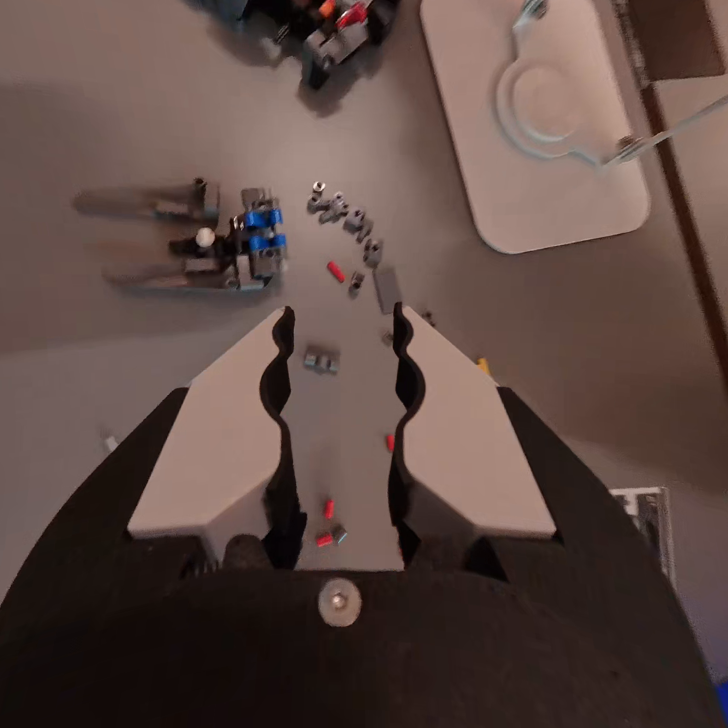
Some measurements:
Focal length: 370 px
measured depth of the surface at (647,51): 34.4 centimeters
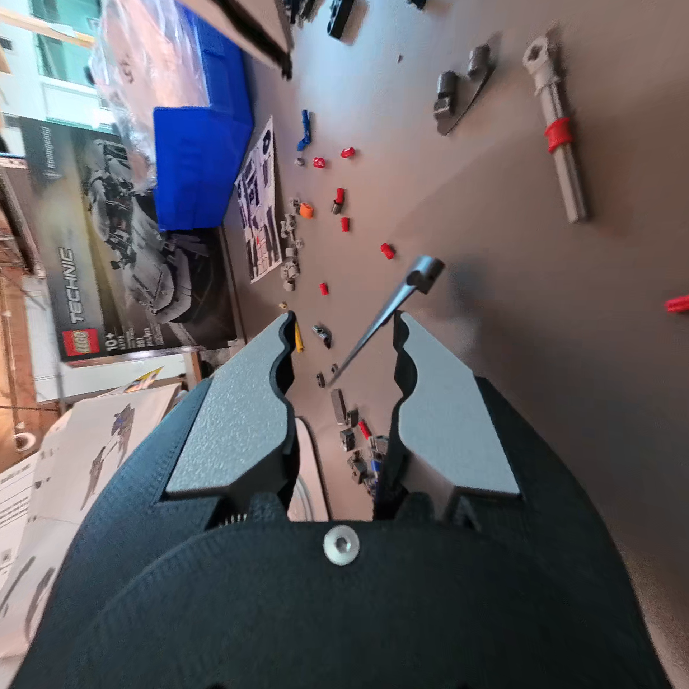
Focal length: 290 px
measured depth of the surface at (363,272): 21.0 centimeters
